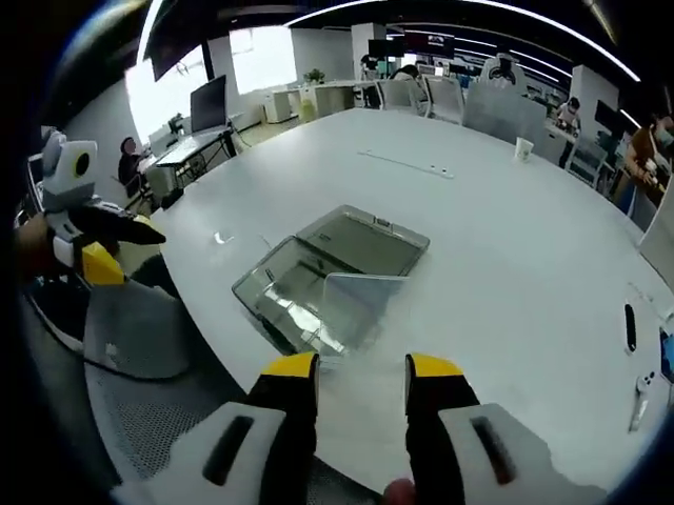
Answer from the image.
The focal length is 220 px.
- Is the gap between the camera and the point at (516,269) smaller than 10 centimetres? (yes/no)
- No.
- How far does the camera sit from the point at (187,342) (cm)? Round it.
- 24 centimetres.
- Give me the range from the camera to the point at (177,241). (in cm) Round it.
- Estimated at 40 centimetres.
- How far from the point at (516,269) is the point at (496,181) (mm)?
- Approximately 313 millimetres.
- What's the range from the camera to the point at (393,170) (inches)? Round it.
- The depth is 20 inches.
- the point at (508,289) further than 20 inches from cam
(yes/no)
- No.
